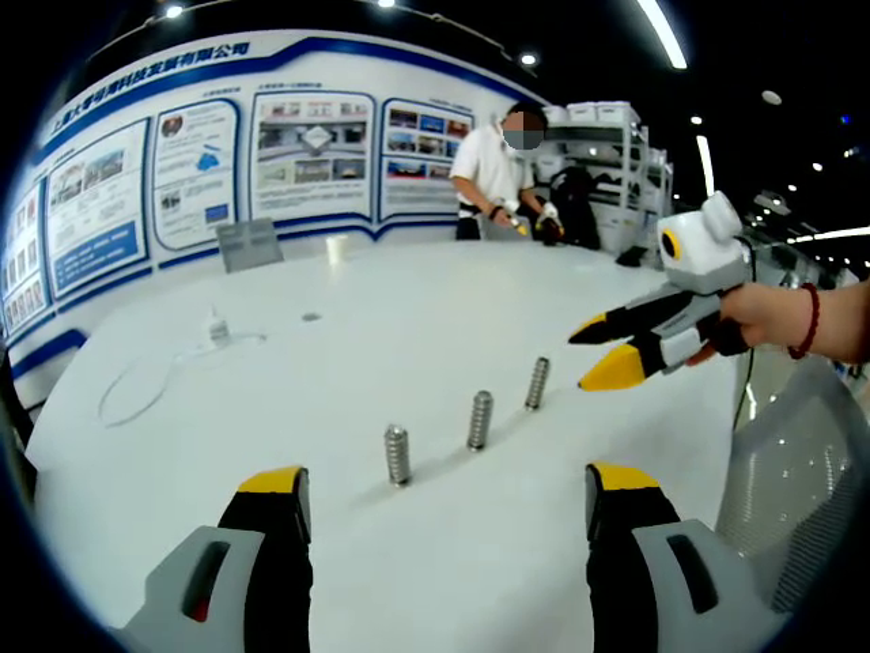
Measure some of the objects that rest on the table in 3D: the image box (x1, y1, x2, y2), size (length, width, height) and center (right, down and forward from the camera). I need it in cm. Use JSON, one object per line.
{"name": "metal spring", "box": [385, 424, 411, 487], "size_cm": [1.4, 0.9, 5.8], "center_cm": [-2.6, 9.4, 18.4]}
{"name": "metal spring", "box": [468, 390, 493, 452], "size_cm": [1.4, 0.8, 5.7], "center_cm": [3.6, 8.0, 22.1]}

